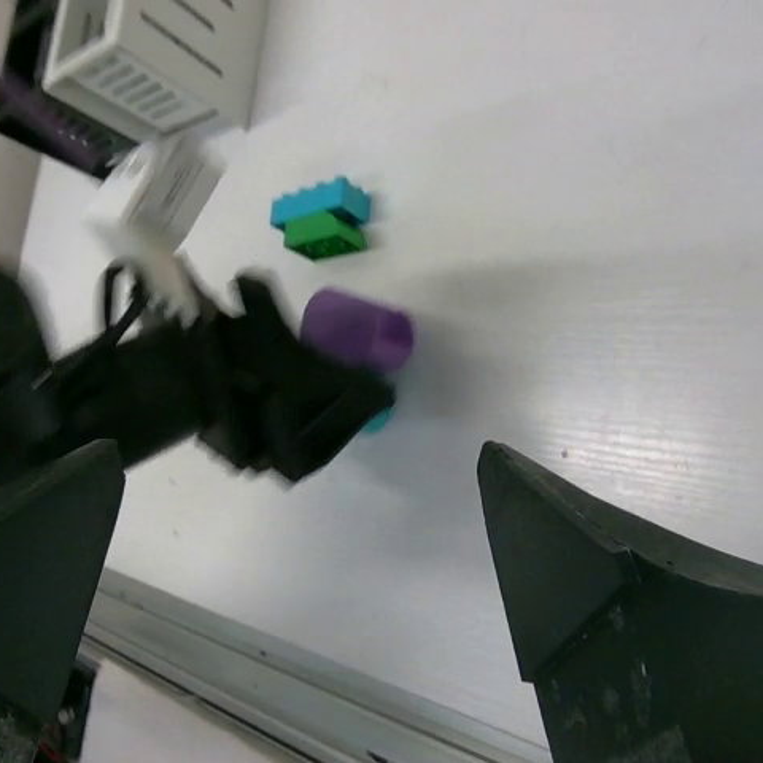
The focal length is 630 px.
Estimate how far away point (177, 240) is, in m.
0.26
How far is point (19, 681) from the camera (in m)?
0.10
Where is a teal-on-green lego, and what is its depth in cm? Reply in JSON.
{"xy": [337, 197], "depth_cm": 39.6}
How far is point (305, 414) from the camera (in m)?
0.30
